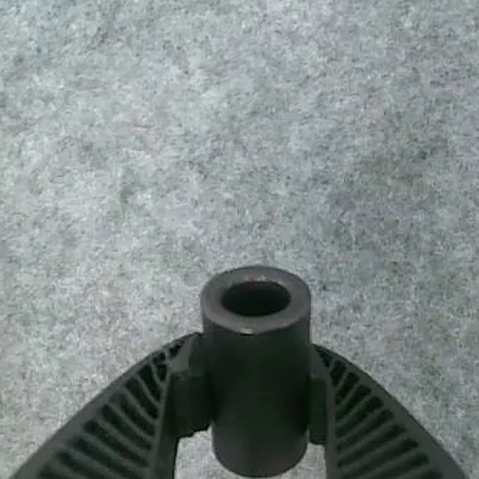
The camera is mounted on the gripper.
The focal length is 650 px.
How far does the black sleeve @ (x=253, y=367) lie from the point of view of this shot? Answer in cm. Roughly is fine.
11

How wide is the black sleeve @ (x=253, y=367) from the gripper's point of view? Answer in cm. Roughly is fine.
3

